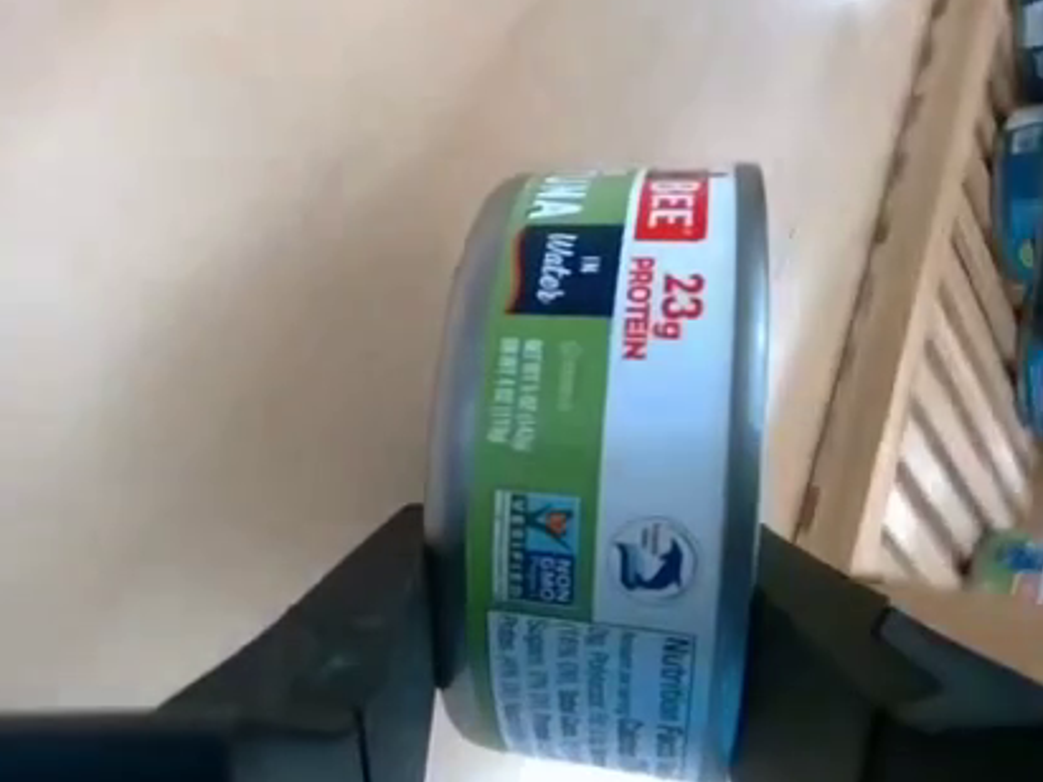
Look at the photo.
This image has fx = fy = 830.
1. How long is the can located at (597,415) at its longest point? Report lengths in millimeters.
68 mm
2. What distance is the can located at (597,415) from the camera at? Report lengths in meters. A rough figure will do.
0.08 m
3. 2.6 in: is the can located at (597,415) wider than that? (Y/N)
N
